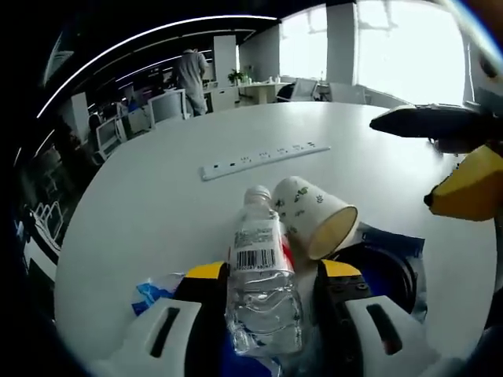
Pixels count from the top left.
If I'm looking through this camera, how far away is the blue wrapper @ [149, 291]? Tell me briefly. Seen from the camera, the blue wrapper @ [149, 291] lies at a depth of 0.094 meters.
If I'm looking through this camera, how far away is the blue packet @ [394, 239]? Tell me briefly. Seen from the camera, the blue packet @ [394, 239] lies at a depth of 0.150 meters.
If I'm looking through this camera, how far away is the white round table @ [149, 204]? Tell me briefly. Seen from the camera, the white round table @ [149, 204] lies at a depth of 0.238 meters.
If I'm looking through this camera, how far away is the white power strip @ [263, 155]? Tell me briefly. Seen from the camera, the white power strip @ [263, 155] lies at a depth of 0.342 meters.
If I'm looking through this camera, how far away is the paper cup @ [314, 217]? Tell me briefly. Seen from the camera, the paper cup @ [314, 217] lies at a depth of 0.133 meters.
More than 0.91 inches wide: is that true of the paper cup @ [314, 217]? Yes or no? yes
